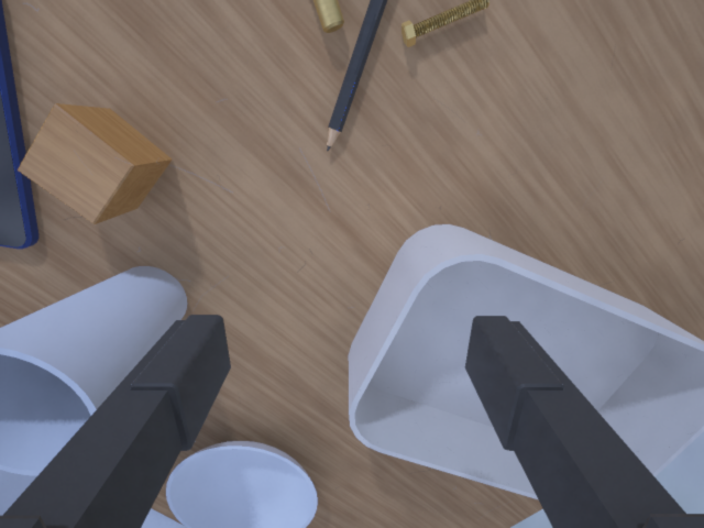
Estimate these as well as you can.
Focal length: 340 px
Operator: Give the along-axis distance from the fingertip plane to the bolt at (440, 20). Tell me briefly.
Robot: Roughly 10.9 cm ahead of the tips.
Operator: Give the along-axis distance from the fingertip plane to the bowl at (241, 488). Tell me briefly.
Robot: Roughly 10.6 cm ahead of the tips.
Operator: Give the along-axis distance from the fingertip plane to the bin at (580, 336). Tell me briefly.
Robot: Roughly 11.1 cm ahead of the tips.
Operator: Give the along-axis distance from the fingertip plane to the cube at (94, 162). Tell me briefly.
Robot: Roughly 7.5 cm ahead of the tips.
Operator: Give the along-axis distance from the fingertip plane to the pencil at (355, 68). Tell me briefly.
Robot: Roughly 10.8 cm ahead of the tips.
